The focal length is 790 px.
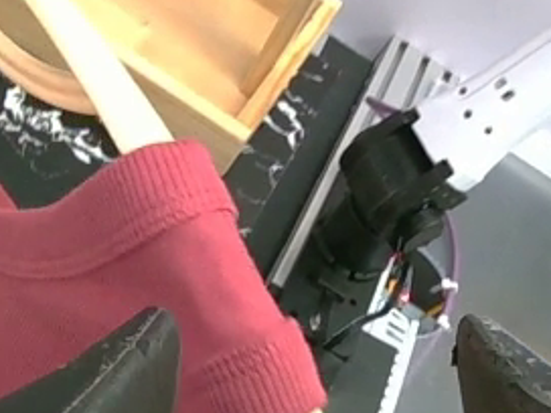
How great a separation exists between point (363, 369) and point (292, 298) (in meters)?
0.08

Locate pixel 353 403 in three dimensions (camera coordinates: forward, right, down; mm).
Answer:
(590, 59, 149)

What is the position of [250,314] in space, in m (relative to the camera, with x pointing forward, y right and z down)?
(0.176, -0.005, 0.024)

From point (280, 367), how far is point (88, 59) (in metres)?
0.09

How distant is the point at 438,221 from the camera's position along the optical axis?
554 millimetres

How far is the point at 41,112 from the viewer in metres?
0.63

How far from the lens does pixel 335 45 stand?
2.792 ft

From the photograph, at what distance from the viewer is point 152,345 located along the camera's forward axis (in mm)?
123

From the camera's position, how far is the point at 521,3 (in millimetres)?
805

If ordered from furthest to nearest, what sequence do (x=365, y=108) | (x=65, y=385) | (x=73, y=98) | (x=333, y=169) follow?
(x=365, y=108)
(x=333, y=169)
(x=73, y=98)
(x=65, y=385)

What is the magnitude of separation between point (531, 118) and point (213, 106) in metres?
0.29

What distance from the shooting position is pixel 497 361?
11.4cm

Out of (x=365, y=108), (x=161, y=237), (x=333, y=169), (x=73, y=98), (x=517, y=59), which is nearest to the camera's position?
(x=161, y=237)

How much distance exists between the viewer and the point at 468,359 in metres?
0.13

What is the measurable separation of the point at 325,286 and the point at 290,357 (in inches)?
17.72

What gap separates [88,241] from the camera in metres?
0.19

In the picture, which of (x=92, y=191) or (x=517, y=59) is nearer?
(x=92, y=191)

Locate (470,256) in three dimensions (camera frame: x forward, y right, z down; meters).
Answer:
(0.738, 0.186, 0.047)

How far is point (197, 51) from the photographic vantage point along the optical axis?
72.7 cm

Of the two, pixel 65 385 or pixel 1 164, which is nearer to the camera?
pixel 65 385

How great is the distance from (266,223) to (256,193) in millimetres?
30

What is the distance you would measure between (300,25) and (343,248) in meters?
0.20

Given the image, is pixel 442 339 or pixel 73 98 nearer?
pixel 73 98
